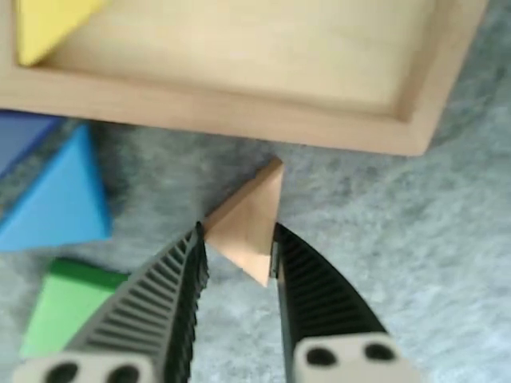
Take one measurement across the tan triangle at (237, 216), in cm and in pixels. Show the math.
Physical size ≈ 2.0 cm
Edges: (212, 213), (275, 222)
Size in the image = sqrt((275 - 212)^2 + (222 - 213)^2) = 64 px
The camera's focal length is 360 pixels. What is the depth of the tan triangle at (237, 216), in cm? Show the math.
Depth = focal length * physical size / size in the image = 360 * 2.0 / 64 = 11.2 cm
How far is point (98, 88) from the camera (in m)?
0.081
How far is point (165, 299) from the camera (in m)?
0.088
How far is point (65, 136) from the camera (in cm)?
9.4
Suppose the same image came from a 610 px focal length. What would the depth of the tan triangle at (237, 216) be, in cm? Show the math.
Depth = focal length * physical size / size in the image = 610 * 2.0 / 64 = 19.1 cm
